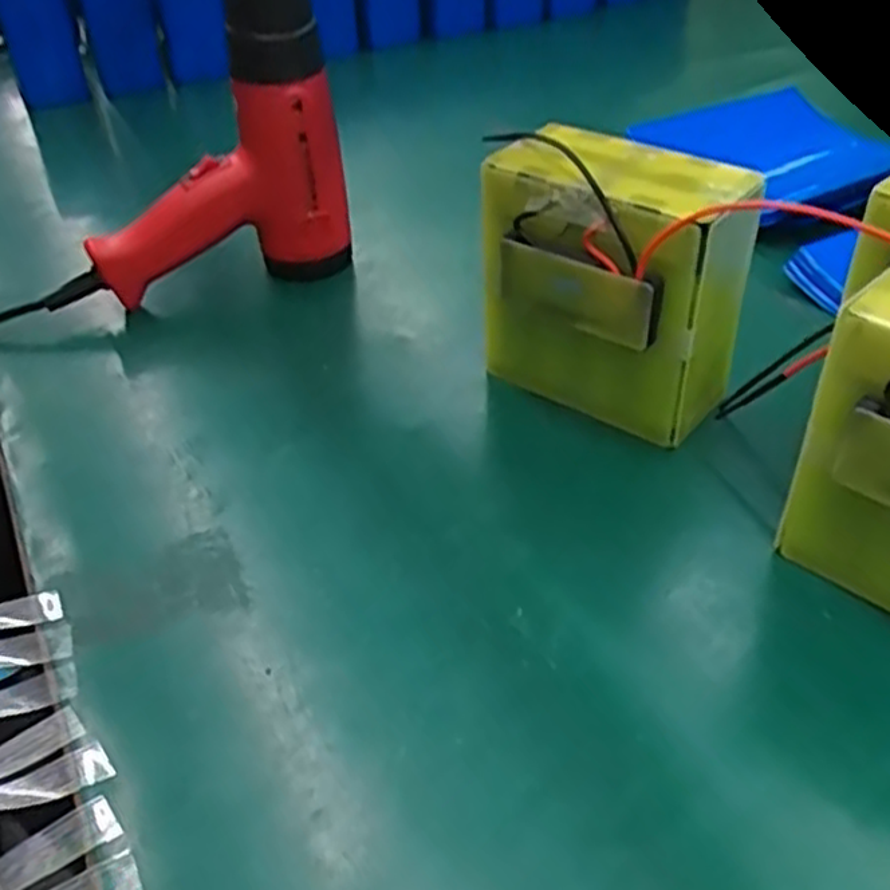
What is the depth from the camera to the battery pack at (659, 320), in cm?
52.6
